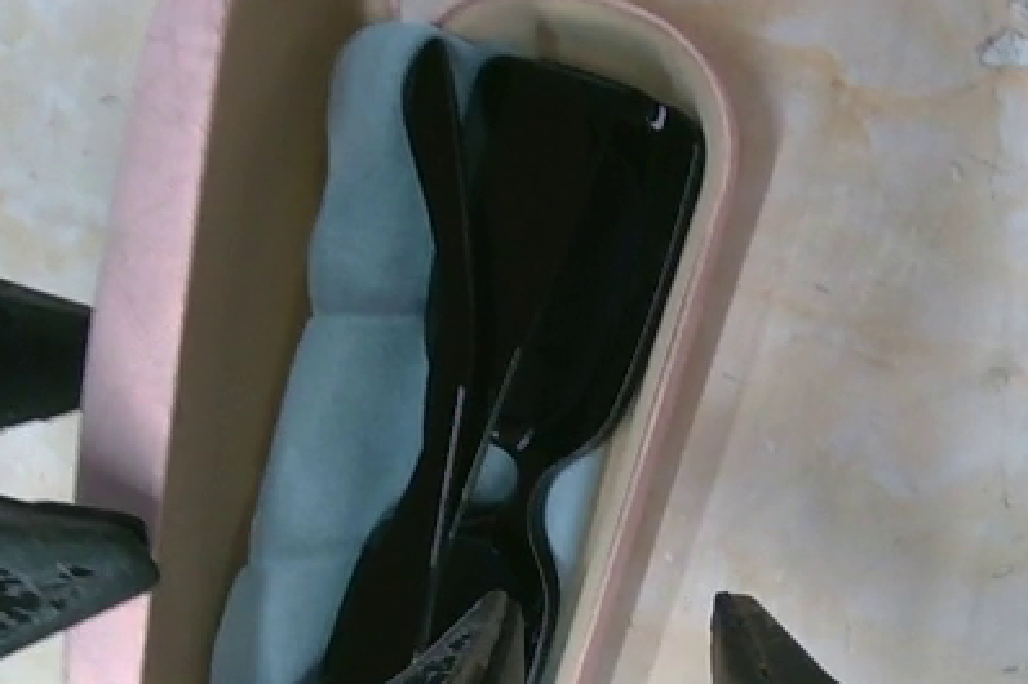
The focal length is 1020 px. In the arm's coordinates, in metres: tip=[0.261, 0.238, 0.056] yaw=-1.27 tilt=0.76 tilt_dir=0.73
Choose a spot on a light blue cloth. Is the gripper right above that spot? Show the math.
Light blue cloth: pixel (326, 442)
Where the gripper would land: (715, 539)
Gap right in the picture ≈ -0.051 m
Gap up in the picture ≈ 0.022 m
Picture right, in the arm's axes = (cos(yaw), sin(yaw)) = (cos(-1.27), sin(-1.27)) = (0.296, -0.955)
Picture up, in the arm's axes = (-sin(yaw), cos(yaw)) = (0.955, 0.296)
Move = gap right × picture right + gap up × picture up = -0.051 × (0.296, -0.955) + 0.022 × (0.955, 0.296) = (0.006, 0.055) m
New position = tip + move = (0.261, 0.238) + (0.006, 0.055) = (0.267, 0.293) m
Distance to move = √(0.006² + 0.055²) = 0.055 m
Lined up (within 0.02 m)? 0.055 ≥ 0.02, so no
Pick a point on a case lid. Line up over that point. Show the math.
Case lid: pixel (213, 236)
Where the gripper would land: (715, 539)
Gap right in the picture ≈ -0.042 m
Gap up in the picture ≈ 0.053 m
Picture right, in the arm's axes = (cos(yaw), sin(yaw)) = (cos(-1.27), sin(-1.27)) = (0.296, -0.955)
Picture up, in the arm's axes = (-sin(yaw), cos(yaw)) = (0.955, 0.296)
Move = gap right × picture right + gap up × picture up = -0.042 × (0.296, -0.955) + 0.053 × (0.955, 0.296) = (0.038, 0.056) m
New position = tip + move = (0.261, 0.238) + (0.038, 0.056) = (0.299, 0.294) m
Distance to move = √(0.038² + 0.056²) = 0.068 m
Lined up to begin with (within 0.02 m)? 0.068 ≥ 0.02, so no
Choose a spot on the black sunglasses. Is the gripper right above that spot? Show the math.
Black sunglasses: pixel (559, 236)
Where the gripper would land: (715, 539)
Gap right in the picture ≈ -0.021 m
Gap up in the picture ≈ 0.055 m
Picture right, in the arm's axes = (cos(yaw), sin(yaw)) = (cos(-1.27), sin(-1.27)) = (0.296, -0.955)
Picture up, in the arm's axes = (-sin(yaw), cos(yaw)) = (0.955, 0.296)
Move = gap right × picture right + gap up × picture up = -0.021 × (0.296, -0.955) + 0.055 × (0.955, 0.296) = (0.046, 0.036) m
New position = tip + move = (0.261, 0.238) + (0.046, 0.036) = (0.307, 0.274) m
Distance to move = √(0.046² + 0.036²) = 0.058 m
Lined up (within 0.02 m)? 0.058 ≥ 0.02, so no
